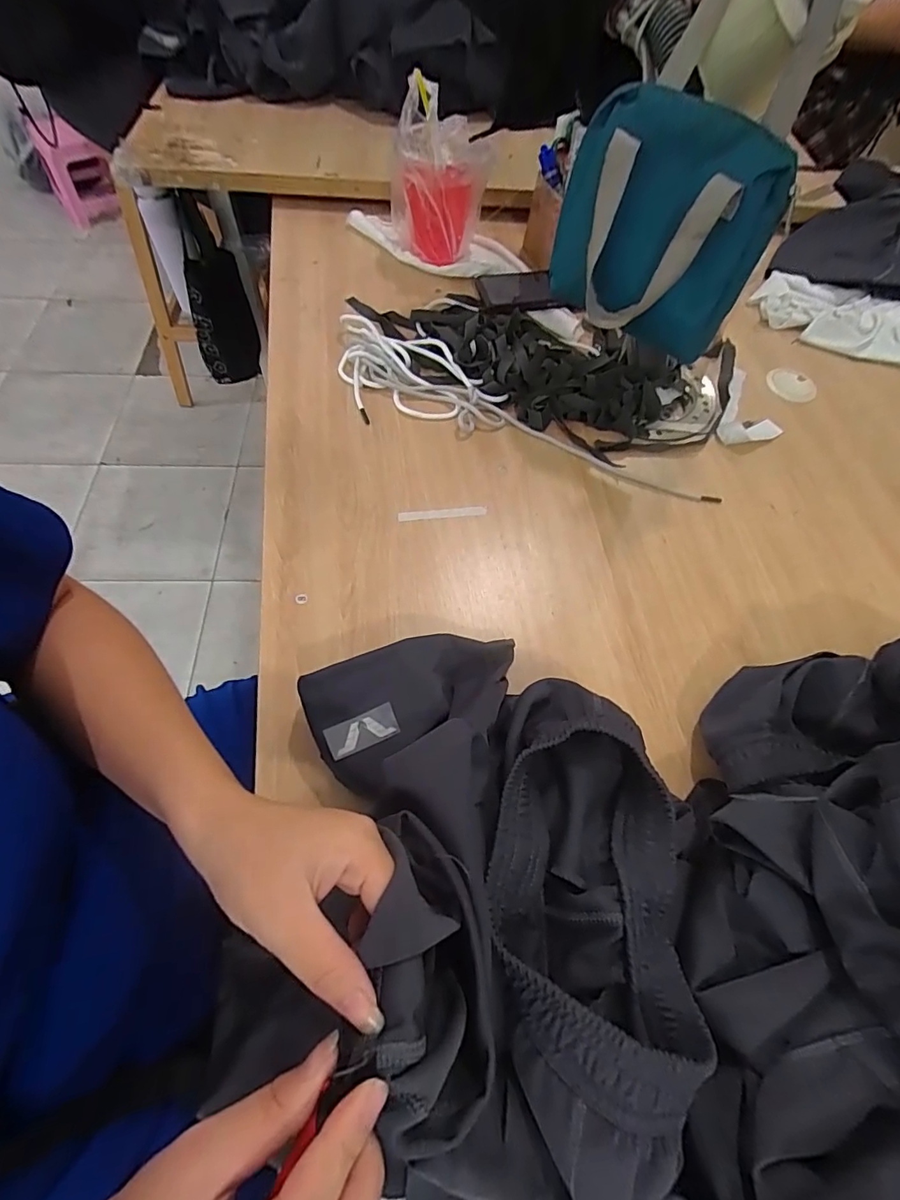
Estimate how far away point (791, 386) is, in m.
0.69
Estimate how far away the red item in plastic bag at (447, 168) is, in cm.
71.5
